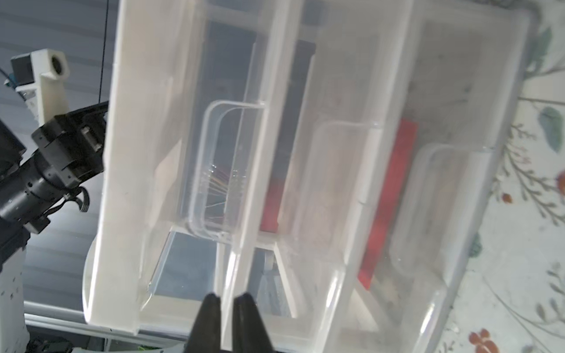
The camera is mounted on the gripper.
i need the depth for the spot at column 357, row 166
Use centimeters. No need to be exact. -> 19 centimeters
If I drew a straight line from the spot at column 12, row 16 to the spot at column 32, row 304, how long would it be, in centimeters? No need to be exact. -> 60 centimeters
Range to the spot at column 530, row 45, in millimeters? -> 182 millimeters
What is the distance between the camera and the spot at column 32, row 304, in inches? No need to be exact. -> 25 inches
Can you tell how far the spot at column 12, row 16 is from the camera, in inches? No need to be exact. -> 19 inches
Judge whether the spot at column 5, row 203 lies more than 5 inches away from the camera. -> yes
